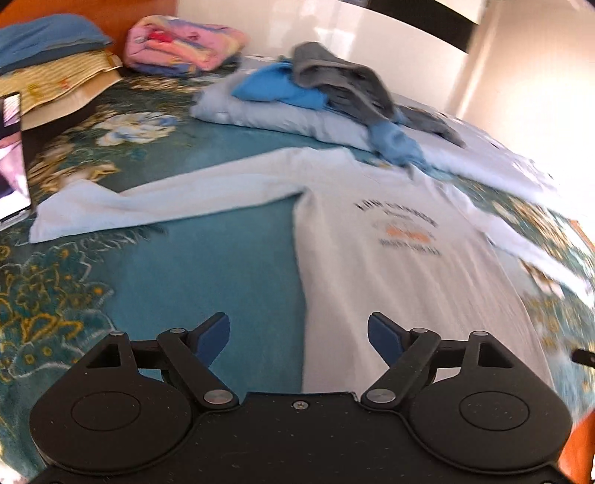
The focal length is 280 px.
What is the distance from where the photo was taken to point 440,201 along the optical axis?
0.453 metres

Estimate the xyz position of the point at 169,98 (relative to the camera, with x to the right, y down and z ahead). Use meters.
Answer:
(-0.362, -0.411, 0.617)

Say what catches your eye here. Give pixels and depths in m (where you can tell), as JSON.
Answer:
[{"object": "white long-sleeved shirt", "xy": [391, 260], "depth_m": 0.303}, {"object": "teal floral bedspread", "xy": [186, 282], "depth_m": 0.224}, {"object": "pink folded blanket", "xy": [182, 40], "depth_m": 0.752}, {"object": "screen", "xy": [13, 160]}, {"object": "pale folded sheet", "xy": [282, 119], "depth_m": 0.511}]

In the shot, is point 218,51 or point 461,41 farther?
point 461,41

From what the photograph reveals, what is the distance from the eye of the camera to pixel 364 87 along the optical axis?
1.632 feet

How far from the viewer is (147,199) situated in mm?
289

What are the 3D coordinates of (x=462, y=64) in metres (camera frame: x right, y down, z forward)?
(1.207, -1.379, 1.482)

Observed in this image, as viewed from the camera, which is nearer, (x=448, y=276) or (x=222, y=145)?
(x=448, y=276)

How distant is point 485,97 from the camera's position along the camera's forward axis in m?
2.441

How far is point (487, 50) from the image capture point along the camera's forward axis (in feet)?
7.229

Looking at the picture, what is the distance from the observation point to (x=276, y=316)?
0.726 feet

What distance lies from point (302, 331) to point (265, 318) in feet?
0.103

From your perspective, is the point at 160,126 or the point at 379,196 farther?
the point at 160,126

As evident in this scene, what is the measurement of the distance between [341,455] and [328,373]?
15.4 cm

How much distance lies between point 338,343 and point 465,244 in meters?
0.286

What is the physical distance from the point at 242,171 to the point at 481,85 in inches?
144.18

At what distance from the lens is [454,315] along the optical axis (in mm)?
257

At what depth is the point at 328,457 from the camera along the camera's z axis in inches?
1.65
